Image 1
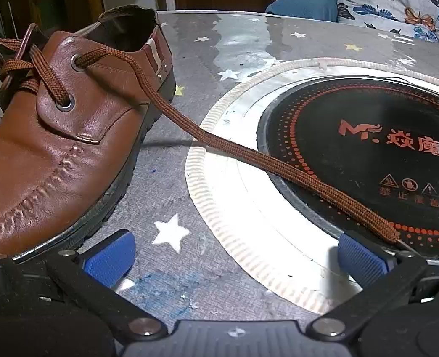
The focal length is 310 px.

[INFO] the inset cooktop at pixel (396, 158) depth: 20.1cm
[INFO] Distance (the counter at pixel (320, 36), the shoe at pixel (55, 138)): 38.8cm
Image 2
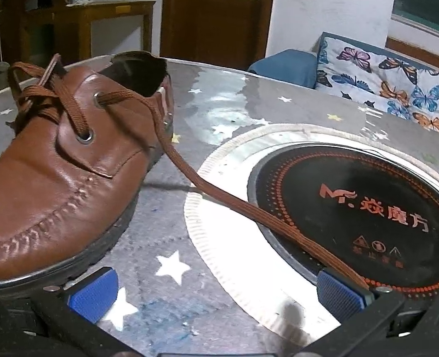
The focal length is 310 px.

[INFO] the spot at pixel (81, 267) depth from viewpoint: 15.5cm
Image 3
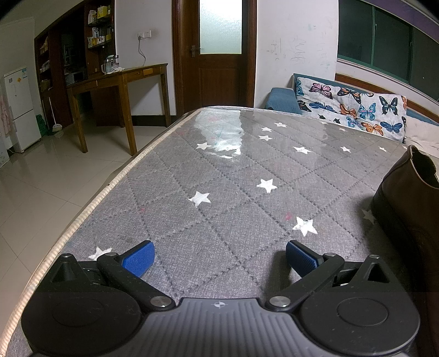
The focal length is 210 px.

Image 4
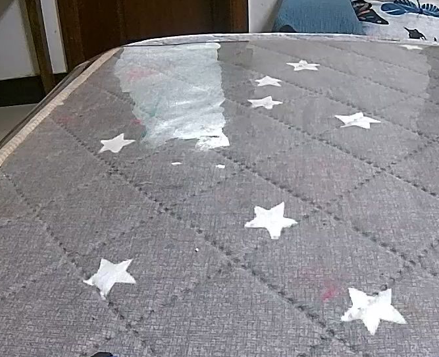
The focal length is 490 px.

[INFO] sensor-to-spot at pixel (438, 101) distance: 33.4cm
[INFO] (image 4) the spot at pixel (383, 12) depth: 154.3cm
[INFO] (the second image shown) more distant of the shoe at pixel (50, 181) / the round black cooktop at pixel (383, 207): the round black cooktop
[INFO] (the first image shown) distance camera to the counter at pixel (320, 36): 40.2cm
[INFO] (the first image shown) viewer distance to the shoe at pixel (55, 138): 15.7cm
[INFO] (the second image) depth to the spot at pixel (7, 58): 320.9cm
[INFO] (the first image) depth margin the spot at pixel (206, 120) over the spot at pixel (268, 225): 8.3cm
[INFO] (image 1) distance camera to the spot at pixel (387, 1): 128.7cm
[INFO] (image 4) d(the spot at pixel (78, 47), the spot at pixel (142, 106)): 197.5cm
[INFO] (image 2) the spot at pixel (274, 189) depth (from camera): 26.1cm
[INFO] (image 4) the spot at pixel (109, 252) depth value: 21.0cm
